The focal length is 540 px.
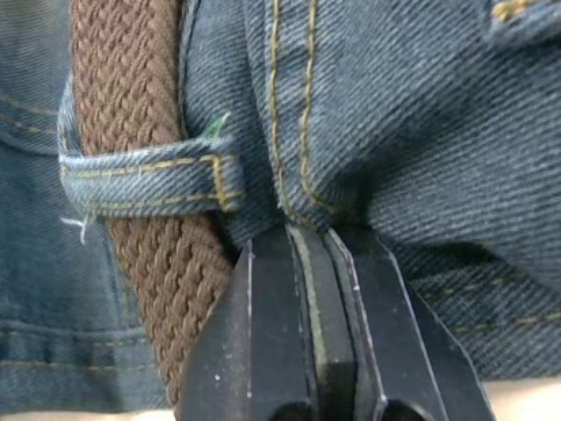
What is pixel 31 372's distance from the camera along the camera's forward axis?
0.376ft

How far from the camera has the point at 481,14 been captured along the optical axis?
6.2cm

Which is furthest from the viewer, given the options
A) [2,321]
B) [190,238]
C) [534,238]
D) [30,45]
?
[30,45]

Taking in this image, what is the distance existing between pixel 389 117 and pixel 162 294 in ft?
0.164

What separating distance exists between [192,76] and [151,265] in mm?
36

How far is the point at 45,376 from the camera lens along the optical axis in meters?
0.116

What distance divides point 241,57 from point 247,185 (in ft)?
0.078

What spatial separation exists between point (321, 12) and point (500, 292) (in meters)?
0.051

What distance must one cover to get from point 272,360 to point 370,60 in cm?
4.3

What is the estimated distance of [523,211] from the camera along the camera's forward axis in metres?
0.066

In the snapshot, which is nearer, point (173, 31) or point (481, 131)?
point (481, 131)

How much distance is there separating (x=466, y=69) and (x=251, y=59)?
0.040m

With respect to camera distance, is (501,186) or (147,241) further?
(147,241)

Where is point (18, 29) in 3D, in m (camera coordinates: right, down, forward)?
(-0.078, -0.054, 0.158)

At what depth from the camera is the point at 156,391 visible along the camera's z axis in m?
0.113

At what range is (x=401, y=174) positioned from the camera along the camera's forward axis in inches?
3.05

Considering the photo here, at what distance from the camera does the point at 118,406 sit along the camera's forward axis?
11.9 centimetres

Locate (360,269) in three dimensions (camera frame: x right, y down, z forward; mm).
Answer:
(11, 8, 74)

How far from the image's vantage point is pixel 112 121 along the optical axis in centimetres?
10.4

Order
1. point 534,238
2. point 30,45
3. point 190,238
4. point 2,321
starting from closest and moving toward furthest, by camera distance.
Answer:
point 534,238 < point 190,238 < point 2,321 < point 30,45

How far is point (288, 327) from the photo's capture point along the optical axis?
0.063 metres

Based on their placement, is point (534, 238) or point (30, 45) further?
point (30, 45)

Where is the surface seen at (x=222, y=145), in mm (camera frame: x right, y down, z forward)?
(-10, -11, 92)
